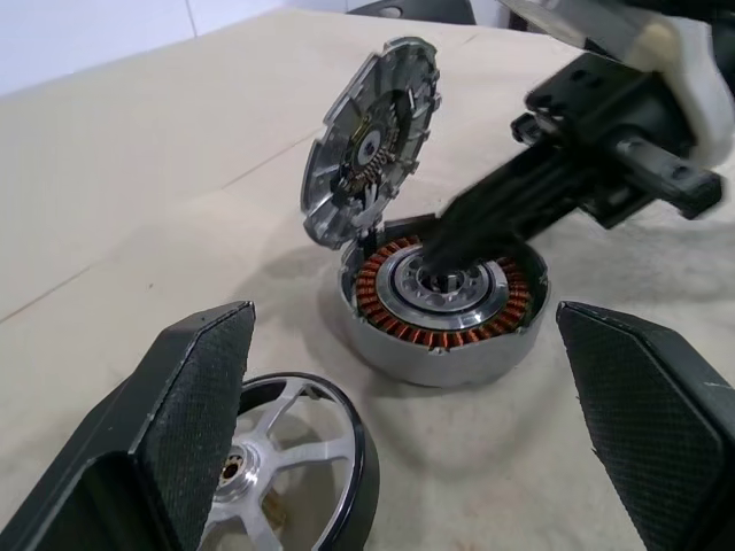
Q1. For this image, determine the depth of the lid at [371, 138]. In cm, please.
A1. Depth: 17.5cm.

Q2. The lid at [371, 138] to pixel [671, 123], how far (cm)?
A2. approx 10.2cm

Q3. Is the motor housing at [442, 308] in front of pixel [470, 471], as seen from the camera?
A3. No.

Q4. Judging from the image, how far is pixel [541, 338] from the motor housing at [442, 308] (cm)?
A4. Roughly 4.6cm in a straight line.

Q5. Of the two, pixel [249, 243] and pixel [455, 257], which is closest to the camera?
A5. Looks like pixel [455, 257].

Q6. Pixel [177, 362] or pixel [671, 123]: which one is farther away from the camera?
A6. It would be pixel [671, 123].

Q7. Which object lies further away from the lens, pixel [494, 464] or pixel [541, 338]?
A7. Pixel [541, 338] is further away.

